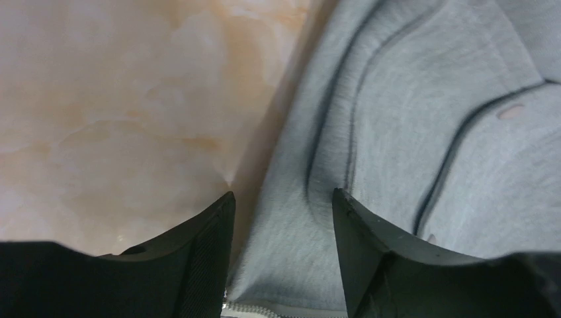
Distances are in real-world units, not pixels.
**Quick check: how far is the spot at (x=237, y=134) from the spot at (x=221, y=112)?**
Straight line: 0.014 m.

**Quick check: how far is the spot at (x=517, y=47) from the spot at (x=497, y=93)?**
Straight line: 0.031 m.

**Quick check: how far is the spot at (x=461, y=193) from the spot at (x=403, y=257)?**
Straight line: 0.196 m.

**What's the range from the camera to the spot at (x=461, y=193)?**
I'd estimate 0.226 m.

**Which object lies further away from the lens, the spot at (x=403, y=257) or the spot at (x=517, y=47)?**
The farther one is the spot at (x=517, y=47).

**Of the spot at (x=497, y=93) and the spot at (x=155, y=252), which is a longer way from the camera?**
The spot at (x=497, y=93) is the farther one.

**What depth does the camera see the spot at (x=237, y=134) at?**
That's 0.143 m.

**How far back from the lens is the spot at (x=221, y=112)?**
0.136 m from the camera.

